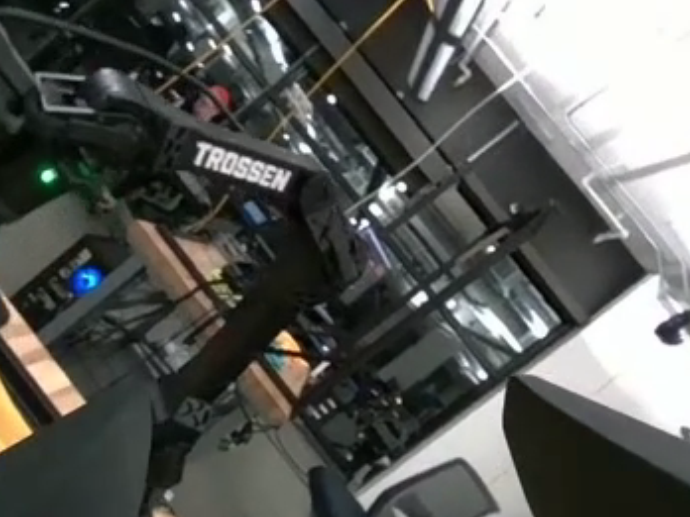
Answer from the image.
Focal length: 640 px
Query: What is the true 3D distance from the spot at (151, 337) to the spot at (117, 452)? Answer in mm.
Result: 2861 millimeters
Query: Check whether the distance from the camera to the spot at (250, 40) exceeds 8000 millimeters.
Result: no
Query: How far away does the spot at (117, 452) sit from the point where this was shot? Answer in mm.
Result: 83 millimeters
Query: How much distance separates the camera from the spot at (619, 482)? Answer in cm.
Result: 8.0 centimeters
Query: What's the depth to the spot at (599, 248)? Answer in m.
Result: 4.796 meters
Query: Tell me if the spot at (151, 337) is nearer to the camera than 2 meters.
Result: no
